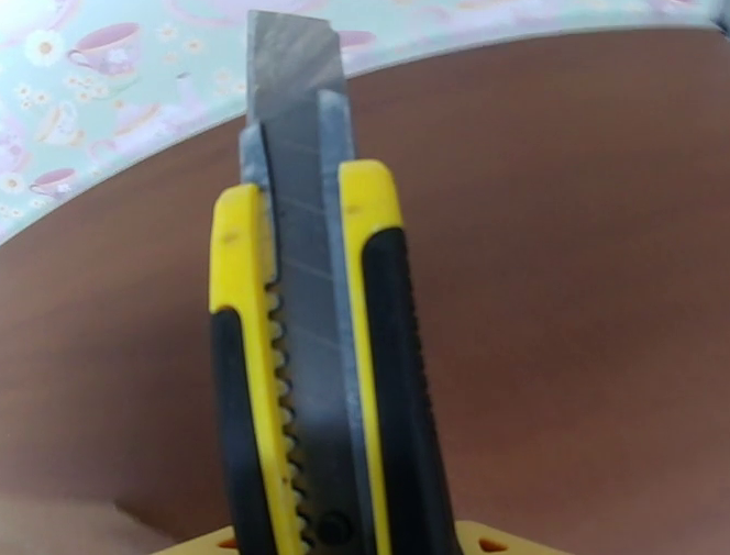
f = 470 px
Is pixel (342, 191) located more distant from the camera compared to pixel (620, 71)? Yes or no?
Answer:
no
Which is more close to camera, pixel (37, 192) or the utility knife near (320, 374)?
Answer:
the utility knife near (320, 374)
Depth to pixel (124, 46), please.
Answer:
29.5 centimeters
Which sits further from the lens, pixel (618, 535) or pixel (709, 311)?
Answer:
pixel (709, 311)
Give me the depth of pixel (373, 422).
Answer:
5.8 centimeters
